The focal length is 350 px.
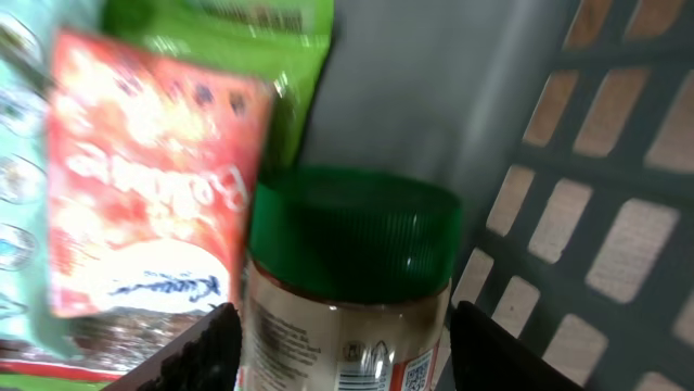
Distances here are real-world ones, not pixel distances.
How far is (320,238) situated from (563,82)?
0.105 metres

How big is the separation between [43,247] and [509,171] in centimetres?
15.8

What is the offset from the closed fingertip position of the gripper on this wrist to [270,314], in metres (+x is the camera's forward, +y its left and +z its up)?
(0.000, 0.020, 0.002)

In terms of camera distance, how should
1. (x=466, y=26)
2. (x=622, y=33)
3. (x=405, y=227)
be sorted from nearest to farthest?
(x=405, y=227) < (x=622, y=33) < (x=466, y=26)

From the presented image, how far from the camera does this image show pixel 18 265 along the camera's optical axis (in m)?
0.102

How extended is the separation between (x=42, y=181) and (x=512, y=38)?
167 mm

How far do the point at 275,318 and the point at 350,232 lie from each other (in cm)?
3.3

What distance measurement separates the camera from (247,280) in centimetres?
10.6

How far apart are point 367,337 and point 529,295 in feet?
0.197

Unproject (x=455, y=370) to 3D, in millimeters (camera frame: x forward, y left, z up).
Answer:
(88, -27, -44)

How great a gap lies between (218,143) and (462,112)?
0.097 meters

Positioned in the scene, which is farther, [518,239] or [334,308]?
[518,239]

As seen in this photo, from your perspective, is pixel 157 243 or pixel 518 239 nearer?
pixel 157 243

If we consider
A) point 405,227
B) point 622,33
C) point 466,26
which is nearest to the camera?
point 405,227

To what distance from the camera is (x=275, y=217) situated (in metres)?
0.092

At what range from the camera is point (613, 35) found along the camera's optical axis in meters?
0.111

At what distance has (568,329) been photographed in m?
0.101

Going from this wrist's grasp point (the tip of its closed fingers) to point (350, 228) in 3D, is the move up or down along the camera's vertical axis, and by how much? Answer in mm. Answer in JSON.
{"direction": "up", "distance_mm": 26}

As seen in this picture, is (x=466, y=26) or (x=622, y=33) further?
(x=466, y=26)

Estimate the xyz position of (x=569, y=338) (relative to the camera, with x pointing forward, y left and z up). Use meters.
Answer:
(0.100, -0.063, -0.040)

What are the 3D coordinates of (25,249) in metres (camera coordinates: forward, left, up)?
(0.101, 0.094, -0.015)

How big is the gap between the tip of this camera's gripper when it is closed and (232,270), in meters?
0.037

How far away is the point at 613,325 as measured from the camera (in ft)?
0.297

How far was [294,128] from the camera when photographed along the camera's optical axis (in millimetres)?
127

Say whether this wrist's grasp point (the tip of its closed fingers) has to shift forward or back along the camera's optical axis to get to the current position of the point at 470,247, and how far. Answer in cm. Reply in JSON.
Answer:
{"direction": "forward", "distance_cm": 5.2}

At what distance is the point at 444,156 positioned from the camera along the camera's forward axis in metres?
0.148

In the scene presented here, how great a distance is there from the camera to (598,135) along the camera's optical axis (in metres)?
0.107
